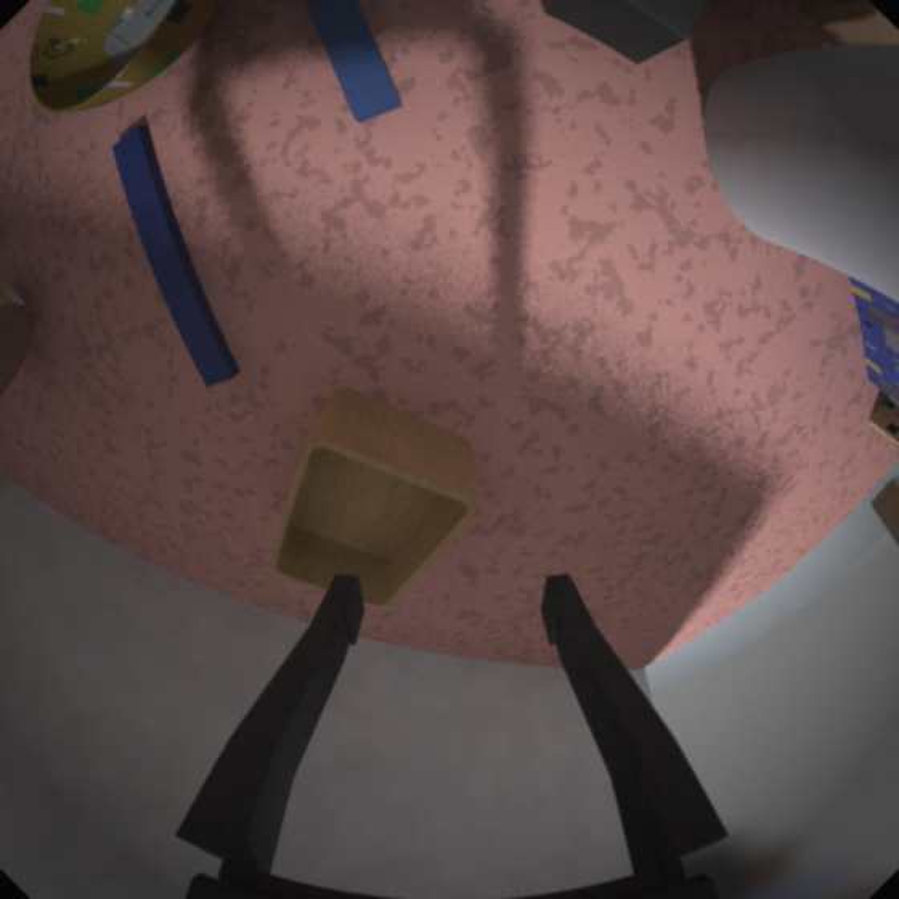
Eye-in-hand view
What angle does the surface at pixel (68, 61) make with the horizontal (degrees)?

69 deg

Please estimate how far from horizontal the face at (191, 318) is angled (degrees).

0 deg

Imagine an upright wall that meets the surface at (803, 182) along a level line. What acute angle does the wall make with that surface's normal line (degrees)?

90 deg

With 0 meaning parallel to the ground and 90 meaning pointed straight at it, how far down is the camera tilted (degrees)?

51 deg

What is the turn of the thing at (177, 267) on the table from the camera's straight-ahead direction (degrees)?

13 deg

